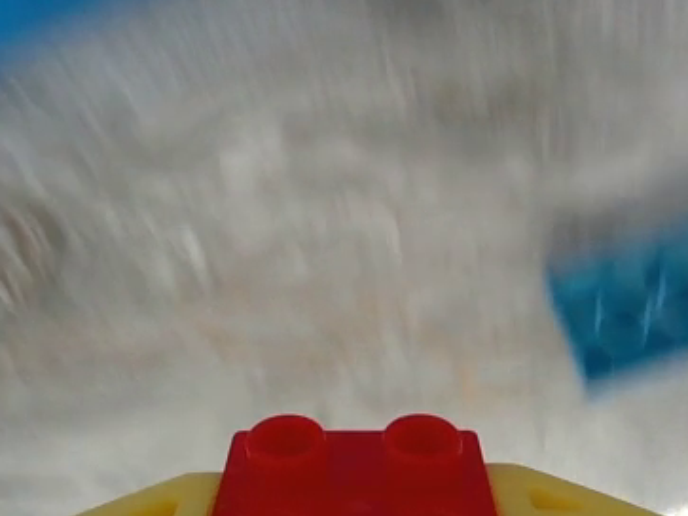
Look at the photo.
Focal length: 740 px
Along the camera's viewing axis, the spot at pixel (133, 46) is 0.240m out.
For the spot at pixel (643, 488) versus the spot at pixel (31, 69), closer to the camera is the spot at pixel (643, 488).
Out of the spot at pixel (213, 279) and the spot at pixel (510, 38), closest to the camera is the spot at pixel (510, 38).
